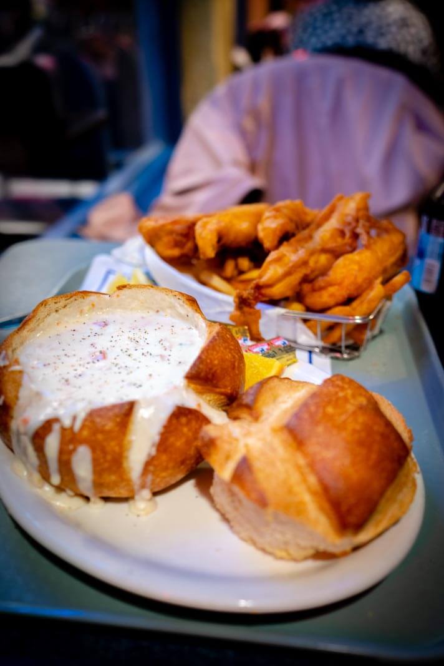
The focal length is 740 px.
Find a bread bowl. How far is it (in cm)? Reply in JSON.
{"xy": [309, 467], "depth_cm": 38.1}
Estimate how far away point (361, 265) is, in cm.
55.8
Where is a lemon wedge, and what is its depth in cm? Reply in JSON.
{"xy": [131, 280], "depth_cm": 62.2}
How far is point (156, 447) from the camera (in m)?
0.398
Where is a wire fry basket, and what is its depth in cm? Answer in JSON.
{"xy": [347, 326], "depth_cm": 55.8}
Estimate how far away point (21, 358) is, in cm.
42.7
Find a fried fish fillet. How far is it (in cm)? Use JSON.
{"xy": [304, 256], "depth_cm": 55.3}
